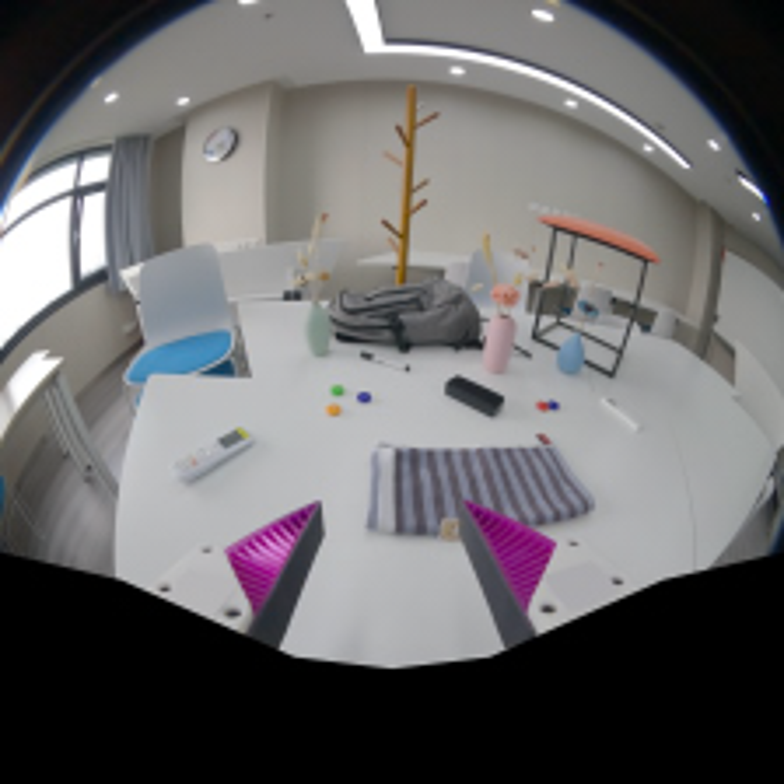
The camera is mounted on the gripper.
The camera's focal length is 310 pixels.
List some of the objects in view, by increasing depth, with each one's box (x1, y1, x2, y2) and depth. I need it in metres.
1. striped cloth: [368, 444, 595, 536]; 0.440 m
2. white remote control: [175, 427, 252, 483]; 0.484 m
3. black case: [444, 374, 504, 416]; 0.649 m
4. pink vase: [483, 315, 518, 374]; 0.723 m
5. green vase: [304, 301, 332, 357]; 0.766 m
6. blue vase: [556, 332, 584, 374]; 0.789 m
7. gray backpack: [329, 280, 480, 350]; 0.842 m
8. white chair: [122, 245, 234, 388]; 0.985 m
9. white chair: [220, 238, 346, 301]; 1.503 m
10. white chair: [466, 248, 528, 308]; 1.724 m

